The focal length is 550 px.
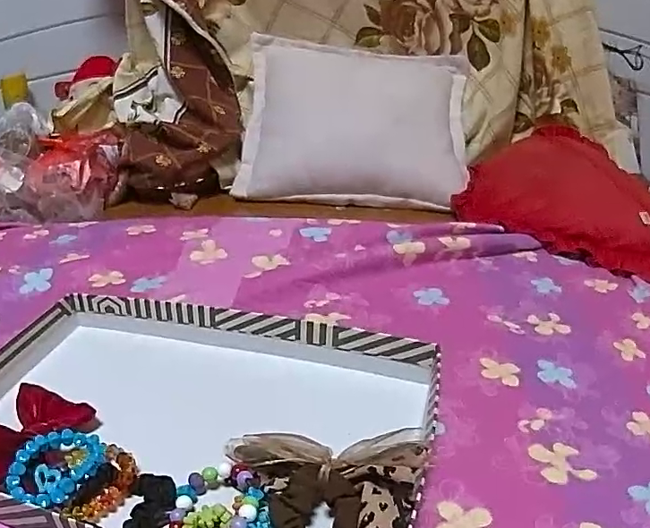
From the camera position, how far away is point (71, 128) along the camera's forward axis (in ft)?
3.371

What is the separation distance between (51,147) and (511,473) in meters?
0.969

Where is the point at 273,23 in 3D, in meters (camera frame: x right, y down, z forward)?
(-0.077, -0.499, 1.060)

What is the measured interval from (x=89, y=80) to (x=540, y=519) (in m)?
1.124

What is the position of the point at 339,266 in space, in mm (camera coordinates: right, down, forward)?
(15, 2, 567)

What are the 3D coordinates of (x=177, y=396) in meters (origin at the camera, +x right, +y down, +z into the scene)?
(-0.108, 0.097, 0.386)

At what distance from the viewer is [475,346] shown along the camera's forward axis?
0.476 meters

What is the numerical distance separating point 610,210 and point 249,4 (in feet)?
2.471

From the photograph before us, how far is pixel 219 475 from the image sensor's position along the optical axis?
11.97 inches

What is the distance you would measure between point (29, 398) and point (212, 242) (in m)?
0.338

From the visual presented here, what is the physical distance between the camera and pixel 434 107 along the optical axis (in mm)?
1015

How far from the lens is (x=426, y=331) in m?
0.498

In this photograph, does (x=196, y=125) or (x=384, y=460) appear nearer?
(x=384, y=460)

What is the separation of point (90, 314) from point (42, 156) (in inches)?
24.19

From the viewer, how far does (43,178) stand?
88.1cm

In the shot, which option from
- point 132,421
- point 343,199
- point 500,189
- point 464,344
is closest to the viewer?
point 132,421

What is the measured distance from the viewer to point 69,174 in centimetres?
90.7

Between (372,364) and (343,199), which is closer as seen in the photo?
(372,364)

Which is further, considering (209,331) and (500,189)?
(500,189)

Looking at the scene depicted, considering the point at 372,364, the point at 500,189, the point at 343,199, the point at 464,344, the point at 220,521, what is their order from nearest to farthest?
the point at 220,521 < the point at 372,364 < the point at 464,344 < the point at 500,189 < the point at 343,199

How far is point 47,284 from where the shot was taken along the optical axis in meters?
0.576

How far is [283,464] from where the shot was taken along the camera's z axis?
0.304 metres

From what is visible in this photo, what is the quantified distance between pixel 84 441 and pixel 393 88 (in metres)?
0.884
